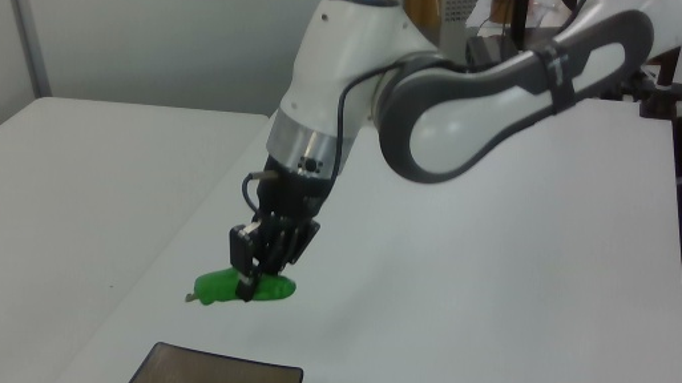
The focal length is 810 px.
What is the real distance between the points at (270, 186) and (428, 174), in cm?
18.3
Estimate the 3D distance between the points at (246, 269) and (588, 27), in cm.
41.5
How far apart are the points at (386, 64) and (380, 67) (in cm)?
0.9
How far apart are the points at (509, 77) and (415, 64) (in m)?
0.10
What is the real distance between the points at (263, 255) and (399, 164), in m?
0.21
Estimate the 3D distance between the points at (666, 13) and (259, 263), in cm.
46.8
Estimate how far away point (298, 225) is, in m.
0.92
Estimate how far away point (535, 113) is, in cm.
74.4
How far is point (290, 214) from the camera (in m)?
0.87
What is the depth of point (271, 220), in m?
0.89
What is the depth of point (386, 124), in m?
0.75
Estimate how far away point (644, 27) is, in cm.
72.7
